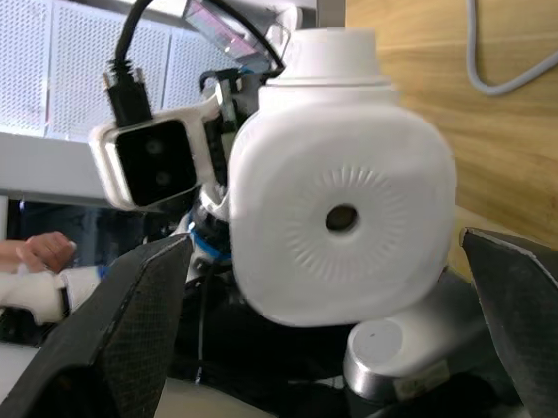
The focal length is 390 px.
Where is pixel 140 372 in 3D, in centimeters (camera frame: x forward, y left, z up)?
(7.2, 2.5, -3.0)

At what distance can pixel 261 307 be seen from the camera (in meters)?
0.11

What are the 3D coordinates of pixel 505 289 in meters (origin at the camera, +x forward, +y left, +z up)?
(0.080, -0.048, -0.017)

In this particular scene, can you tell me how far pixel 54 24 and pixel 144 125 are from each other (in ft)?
4.05

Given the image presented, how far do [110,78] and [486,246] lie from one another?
18.5 centimetres

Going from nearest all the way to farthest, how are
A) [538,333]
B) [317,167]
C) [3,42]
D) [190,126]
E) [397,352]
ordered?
[538,333] < [317,167] < [190,126] < [397,352] < [3,42]

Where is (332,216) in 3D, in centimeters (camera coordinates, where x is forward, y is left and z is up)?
(9.9, -1.4, -0.2)

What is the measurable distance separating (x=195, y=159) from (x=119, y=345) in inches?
6.15

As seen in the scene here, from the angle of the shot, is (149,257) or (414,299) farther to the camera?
(414,299)

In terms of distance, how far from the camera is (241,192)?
9.4 cm

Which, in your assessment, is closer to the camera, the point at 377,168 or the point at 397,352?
the point at 377,168

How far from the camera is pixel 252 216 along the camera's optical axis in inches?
3.79

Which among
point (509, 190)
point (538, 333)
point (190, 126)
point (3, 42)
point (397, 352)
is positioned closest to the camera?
point (538, 333)

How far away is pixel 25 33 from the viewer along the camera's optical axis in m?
1.15

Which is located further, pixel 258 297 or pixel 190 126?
pixel 190 126

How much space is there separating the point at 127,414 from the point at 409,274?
75 mm

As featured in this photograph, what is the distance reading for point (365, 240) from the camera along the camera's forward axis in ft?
0.33

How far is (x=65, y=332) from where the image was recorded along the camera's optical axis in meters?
0.06

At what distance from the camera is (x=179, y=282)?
91 mm

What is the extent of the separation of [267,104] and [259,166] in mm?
18

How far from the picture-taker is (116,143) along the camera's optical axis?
188 mm

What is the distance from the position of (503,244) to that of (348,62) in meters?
0.06

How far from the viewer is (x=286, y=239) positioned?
0.10m
